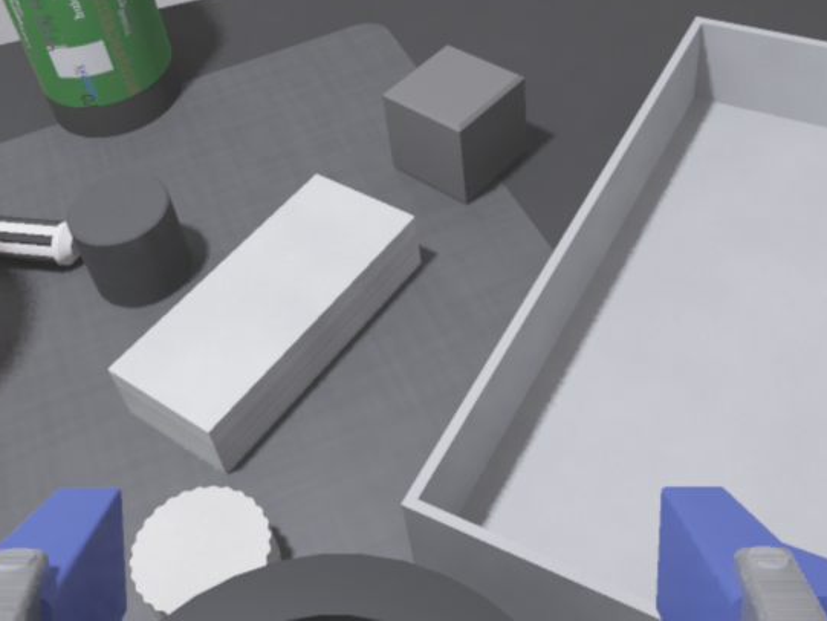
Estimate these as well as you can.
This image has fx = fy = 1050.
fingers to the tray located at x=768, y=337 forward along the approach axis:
14.6 centimetres.
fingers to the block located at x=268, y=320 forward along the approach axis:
15.0 centimetres.
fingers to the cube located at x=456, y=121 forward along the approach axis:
19.1 centimetres.
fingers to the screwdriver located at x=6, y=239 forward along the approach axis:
20.2 centimetres.
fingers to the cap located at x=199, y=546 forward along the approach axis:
9.9 centimetres.
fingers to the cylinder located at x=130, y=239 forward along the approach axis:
17.1 centimetres.
